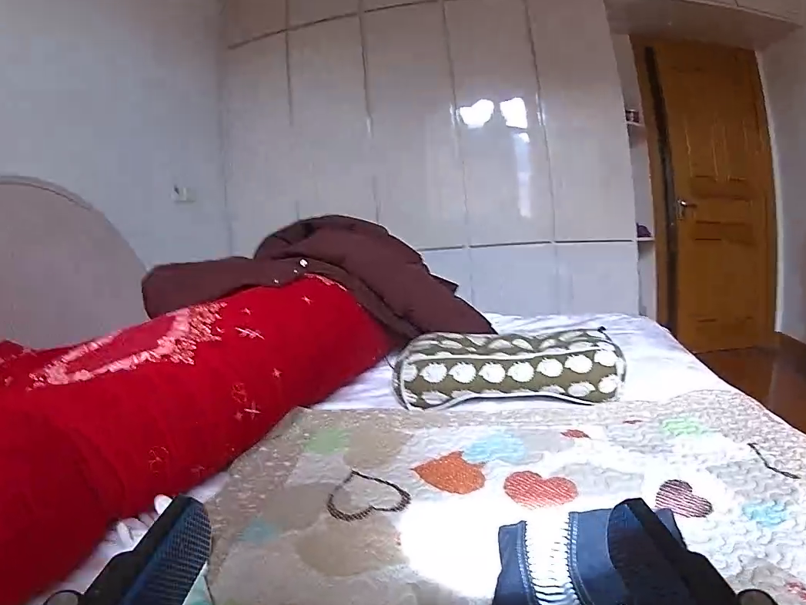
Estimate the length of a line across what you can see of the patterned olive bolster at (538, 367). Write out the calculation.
Actual span ≈ 40.4 cm
Opposite edges: (394, 371), (625, 366)
Apparent span = √((625 - 394)² + (371 - 366)²) = 231 px
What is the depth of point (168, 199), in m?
1.88
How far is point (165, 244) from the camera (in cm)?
188.7
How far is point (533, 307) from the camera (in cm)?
221.8
